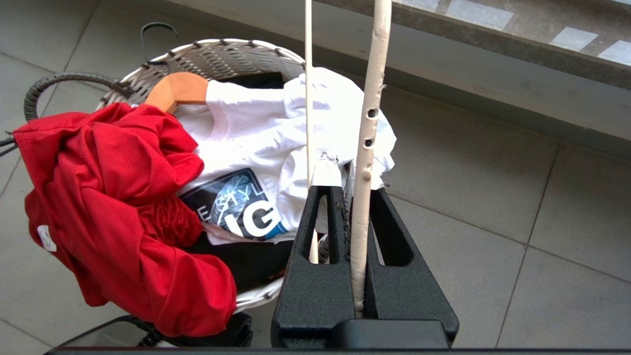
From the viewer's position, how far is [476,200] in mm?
667

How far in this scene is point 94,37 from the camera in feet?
2.762

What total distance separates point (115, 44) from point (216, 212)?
727 millimetres

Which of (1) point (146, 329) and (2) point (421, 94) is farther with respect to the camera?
(2) point (421, 94)

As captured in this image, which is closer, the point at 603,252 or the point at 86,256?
the point at 86,256

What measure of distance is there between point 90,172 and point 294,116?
0.727ft

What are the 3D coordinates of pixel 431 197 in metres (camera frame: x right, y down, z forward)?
(0.239, 0.039, 0.680)

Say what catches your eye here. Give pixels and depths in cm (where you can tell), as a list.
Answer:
- cream wire hanger (368, 148)
- red garment (113, 207): 31.7 cm
- laundry basket (221, 51): 42.8 cm

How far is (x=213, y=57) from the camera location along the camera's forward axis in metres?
0.437

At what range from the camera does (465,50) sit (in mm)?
510

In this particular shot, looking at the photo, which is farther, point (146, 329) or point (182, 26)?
point (182, 26)

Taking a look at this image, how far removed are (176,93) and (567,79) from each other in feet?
1.892

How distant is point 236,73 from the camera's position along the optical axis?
1.534 ft

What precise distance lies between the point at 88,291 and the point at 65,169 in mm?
136

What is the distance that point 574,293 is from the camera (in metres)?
0.622

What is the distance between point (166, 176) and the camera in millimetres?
326

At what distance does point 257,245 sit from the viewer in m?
0.378

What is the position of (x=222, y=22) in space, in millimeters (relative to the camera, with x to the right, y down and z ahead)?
(-219, -360, 733)
